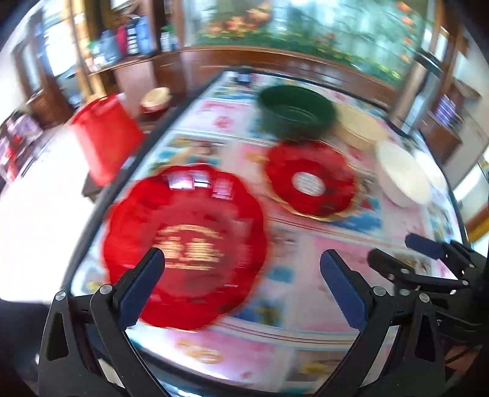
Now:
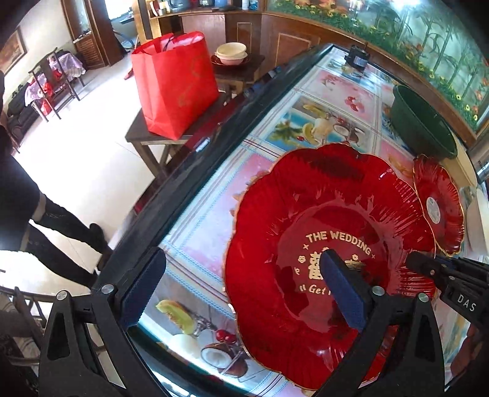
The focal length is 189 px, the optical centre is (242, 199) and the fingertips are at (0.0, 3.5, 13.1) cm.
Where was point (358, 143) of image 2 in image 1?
[218, 154]
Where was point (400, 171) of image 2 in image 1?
[260, 162]
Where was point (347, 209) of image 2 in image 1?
[184, 207]
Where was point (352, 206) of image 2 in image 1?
[188, 204]
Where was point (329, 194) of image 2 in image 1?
[170, 202]
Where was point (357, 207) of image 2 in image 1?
[191, 204]
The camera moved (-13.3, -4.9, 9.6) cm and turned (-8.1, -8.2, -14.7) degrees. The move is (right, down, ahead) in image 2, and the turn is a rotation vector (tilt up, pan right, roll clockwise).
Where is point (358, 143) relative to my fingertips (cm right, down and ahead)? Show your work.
Same point in image 1: (218, 154)
Lens distortion: too large to triangulate
Depth ≈ 21.1 cm
Right of the camera ≈ 15.6 cm
Down from the camera ≈ -7.6 cm
From the fingertips = (right, down, depth) − fingertips = (15.6, -7.6, 21.1) − (0.0, 3.5, 13.1) = (15.6, -11.1, 8.0) cm
Would the fingertips close on that exact spot? no
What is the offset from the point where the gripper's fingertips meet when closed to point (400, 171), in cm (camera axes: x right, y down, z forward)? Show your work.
Same point in image 1: (260, 162)
Lens distortion: too large to triangulate
Depth ≈ 19.6 cm
Right of the camera ≈ 22.5 cm
Down from the camera ≈ -4.1 cm
From the fingertips = (right, down, depth) − fingertips = (22.5, -4.1, 19.6) − (0.0, 3.5, 13.1) = (22.5, -7.6, 6.5) cm
Would the fingertips close on that exact spot? no
